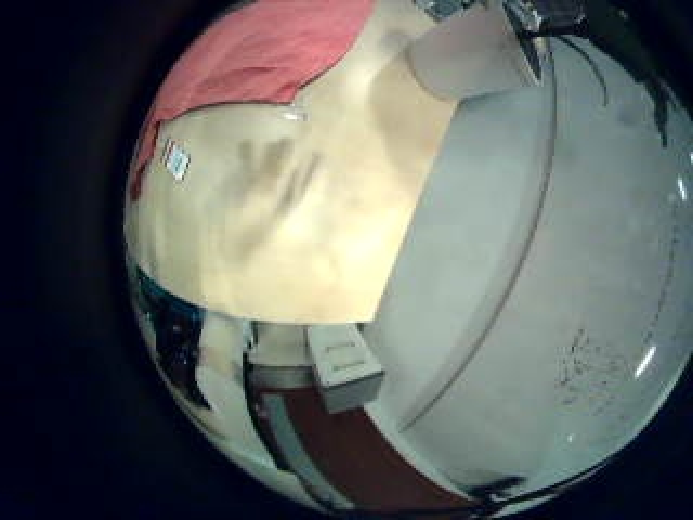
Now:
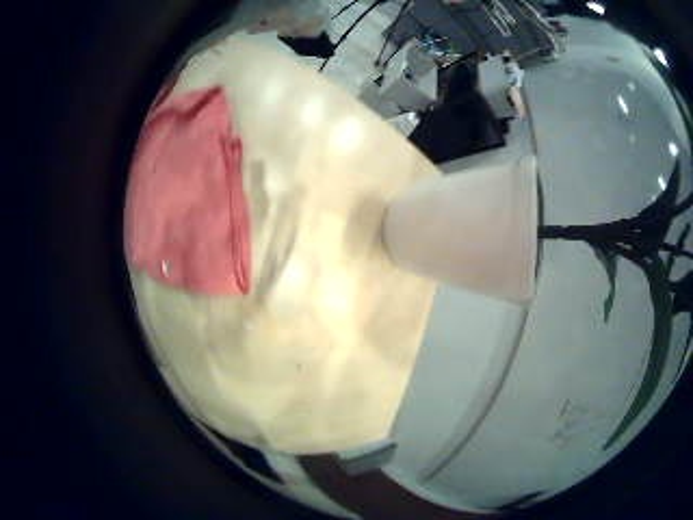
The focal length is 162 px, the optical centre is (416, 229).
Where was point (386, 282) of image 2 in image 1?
[404, 85]
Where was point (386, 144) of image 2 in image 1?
[414, 14]
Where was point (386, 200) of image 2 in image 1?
[411, 37]
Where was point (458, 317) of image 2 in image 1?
[467, 219]
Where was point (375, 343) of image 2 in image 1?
[385, 135]
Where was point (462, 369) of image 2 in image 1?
[466, 276]
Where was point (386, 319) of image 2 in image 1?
[399, 116]
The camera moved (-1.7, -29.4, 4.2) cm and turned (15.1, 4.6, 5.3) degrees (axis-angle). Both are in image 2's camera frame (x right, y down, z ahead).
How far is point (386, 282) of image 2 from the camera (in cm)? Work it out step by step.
Same point in image 1: (404, 85)
Lens distortion: too large to triangulate
Estimated depth ≈ 26.8 cm
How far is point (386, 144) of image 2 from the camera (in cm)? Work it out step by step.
Same point in image 1: (414, 14)
Lens distortion: too large to triangulate
Estimated depth ≈ 25.9 cm
